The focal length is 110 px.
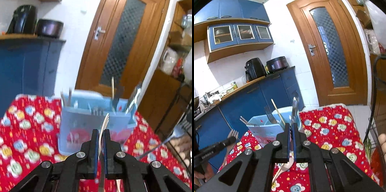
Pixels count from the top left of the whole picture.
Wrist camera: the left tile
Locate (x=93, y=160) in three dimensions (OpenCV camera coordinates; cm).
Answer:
(-0.2, 4.7, 7.3)

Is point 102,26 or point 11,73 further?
point 102,26

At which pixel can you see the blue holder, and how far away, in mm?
(86, 124), 218 mm

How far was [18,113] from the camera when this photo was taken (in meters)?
0.318

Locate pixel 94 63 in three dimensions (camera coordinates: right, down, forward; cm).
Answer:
(-1.9, -41.1, 138.7)

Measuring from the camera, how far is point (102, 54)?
4.393 feet

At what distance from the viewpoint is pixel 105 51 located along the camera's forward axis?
1321 mm

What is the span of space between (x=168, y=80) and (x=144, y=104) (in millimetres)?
483

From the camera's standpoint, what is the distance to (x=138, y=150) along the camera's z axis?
0.307 meters

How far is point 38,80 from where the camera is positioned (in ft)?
3.145

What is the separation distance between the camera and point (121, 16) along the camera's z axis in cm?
111.3

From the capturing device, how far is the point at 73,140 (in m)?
0.232

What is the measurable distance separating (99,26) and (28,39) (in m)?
0.897

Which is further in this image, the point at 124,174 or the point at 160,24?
the point at 160,24

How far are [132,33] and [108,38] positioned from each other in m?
0.319

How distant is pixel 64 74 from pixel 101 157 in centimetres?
149.6

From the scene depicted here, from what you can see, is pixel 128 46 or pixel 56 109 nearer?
pixel 56 109

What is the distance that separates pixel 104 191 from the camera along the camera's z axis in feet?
0.576
